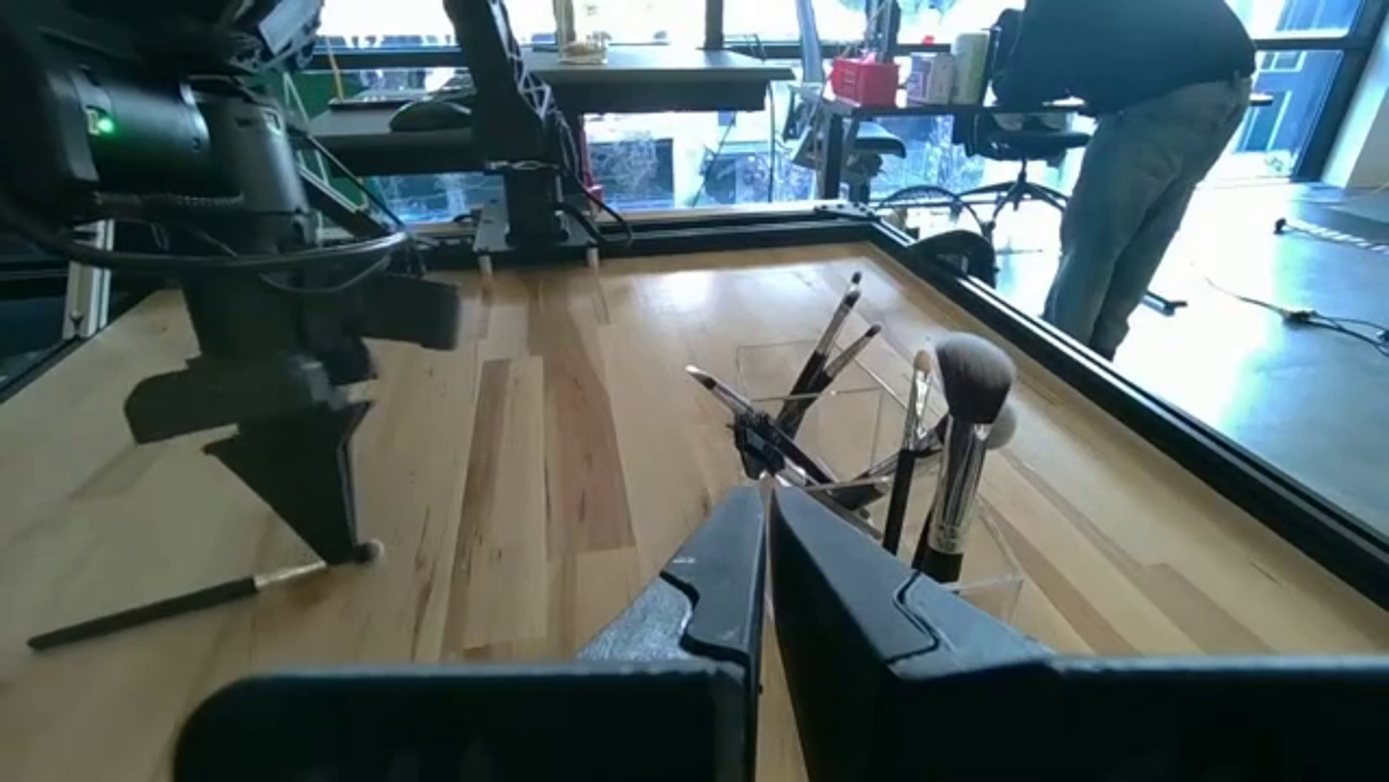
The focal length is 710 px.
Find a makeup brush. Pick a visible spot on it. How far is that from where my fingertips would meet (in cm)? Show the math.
Where the fingertips would meet: pixel (777, 512), depth ≈ 10.9 cm
Makeup brush: pixel (977, 366), depth ≈ 22.2 cm
Forward = object depth - fingertip depth = 22.2 - 10.9 = 11.3 cm
Right of the fingertips ≈ 7.4 cm
Down from the fingertips ≈ -2.7 cm
Straight-line distance = √(forward² + right² + down²) = √(11.3² + 7.4² + (-2.7)²) = 13.8 cm
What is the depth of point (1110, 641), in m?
0.298
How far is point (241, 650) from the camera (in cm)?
29.4
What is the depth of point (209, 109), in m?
0.266
